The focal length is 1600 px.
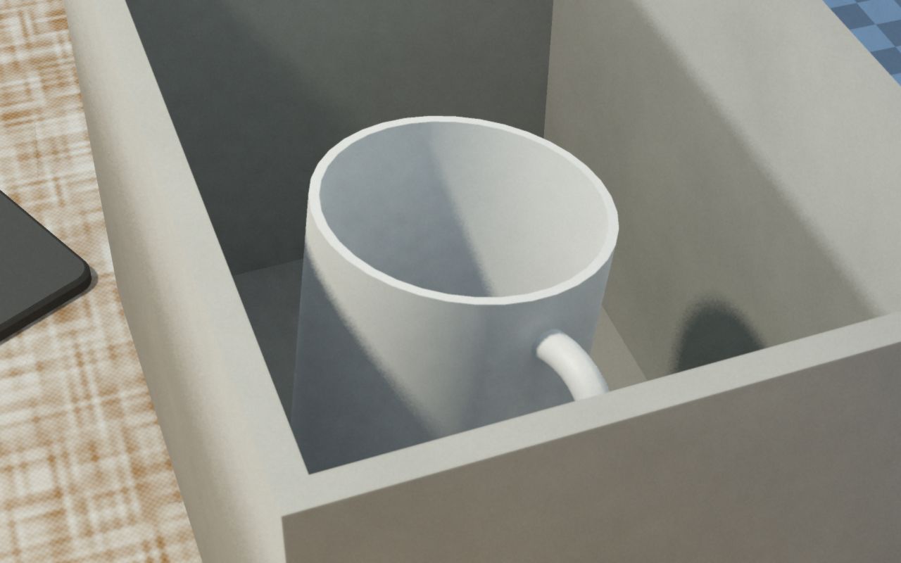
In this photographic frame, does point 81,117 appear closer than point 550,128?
No

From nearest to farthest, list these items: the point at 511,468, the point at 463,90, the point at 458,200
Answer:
the point at 511,468, the point at 458,200, the point at 463,90

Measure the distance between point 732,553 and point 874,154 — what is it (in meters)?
0.12

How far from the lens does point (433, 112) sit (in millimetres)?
669

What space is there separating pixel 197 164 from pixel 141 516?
0.466ft

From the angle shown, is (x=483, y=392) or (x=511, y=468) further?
(x=483, y=392)

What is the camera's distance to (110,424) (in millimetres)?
636

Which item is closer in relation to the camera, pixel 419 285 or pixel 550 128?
pixel 419 285

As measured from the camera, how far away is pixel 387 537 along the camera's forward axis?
1.155 feet

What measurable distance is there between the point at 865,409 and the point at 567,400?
0.12 meters

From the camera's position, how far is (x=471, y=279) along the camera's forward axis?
54.1 cm

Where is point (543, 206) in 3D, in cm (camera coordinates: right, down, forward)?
(3.0, -2.4, 51.0)

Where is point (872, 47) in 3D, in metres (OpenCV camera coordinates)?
(0.581, -0.322, 2.208)

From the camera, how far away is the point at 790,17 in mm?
471

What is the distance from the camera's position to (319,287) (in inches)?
18.17

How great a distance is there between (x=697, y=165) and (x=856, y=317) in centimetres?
10.2

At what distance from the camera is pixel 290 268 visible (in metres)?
0.69

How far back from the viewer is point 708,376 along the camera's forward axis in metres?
0.36

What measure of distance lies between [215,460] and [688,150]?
0.696ft

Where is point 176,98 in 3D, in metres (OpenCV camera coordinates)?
(-0.106, -0.071, 0.617)

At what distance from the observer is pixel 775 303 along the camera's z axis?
1.723 ft

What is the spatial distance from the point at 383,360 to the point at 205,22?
0.659 feet

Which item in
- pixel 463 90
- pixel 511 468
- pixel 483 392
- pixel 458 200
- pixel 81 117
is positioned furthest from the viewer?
pixel 81 117
